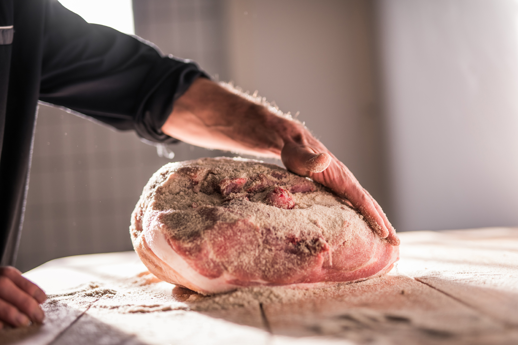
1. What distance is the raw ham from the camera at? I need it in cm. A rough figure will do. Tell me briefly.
The depth is 52cm.
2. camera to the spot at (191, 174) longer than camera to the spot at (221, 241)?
Yes.
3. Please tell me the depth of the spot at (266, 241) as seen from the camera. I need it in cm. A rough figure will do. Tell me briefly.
Around 52cm.
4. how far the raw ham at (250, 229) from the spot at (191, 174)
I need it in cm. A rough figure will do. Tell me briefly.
Around 15cm, point to point.
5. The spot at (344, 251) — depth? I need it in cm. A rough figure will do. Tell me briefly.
Somewhere near 54cm.
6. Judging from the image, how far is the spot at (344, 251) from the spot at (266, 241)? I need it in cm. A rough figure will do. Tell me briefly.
Estimated: 10cm.
